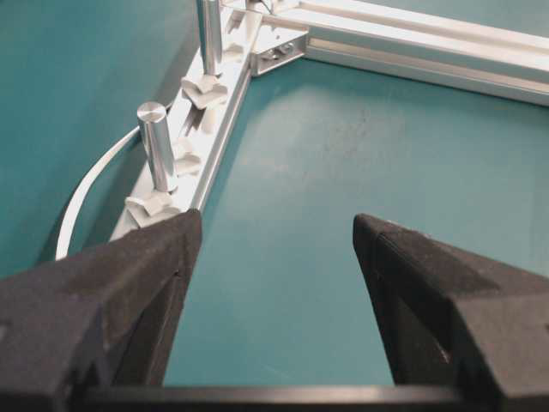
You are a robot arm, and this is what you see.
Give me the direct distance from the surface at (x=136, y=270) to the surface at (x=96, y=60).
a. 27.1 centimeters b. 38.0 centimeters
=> a. 27.1 centimeters
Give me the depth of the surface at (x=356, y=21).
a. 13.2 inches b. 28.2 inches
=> a. 13.2 inches
